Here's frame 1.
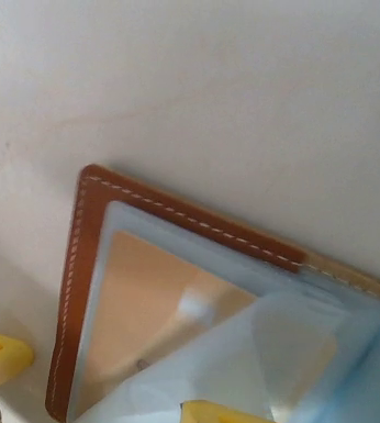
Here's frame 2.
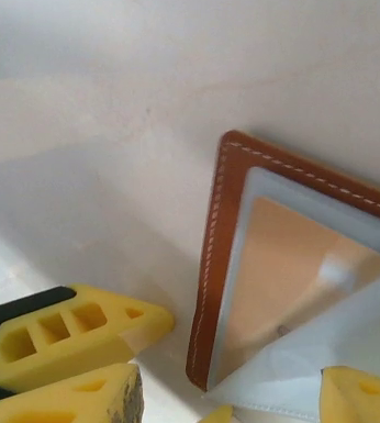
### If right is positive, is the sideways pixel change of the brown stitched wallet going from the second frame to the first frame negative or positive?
negative

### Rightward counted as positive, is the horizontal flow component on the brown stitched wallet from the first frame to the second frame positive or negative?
positive

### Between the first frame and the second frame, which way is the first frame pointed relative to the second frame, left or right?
right

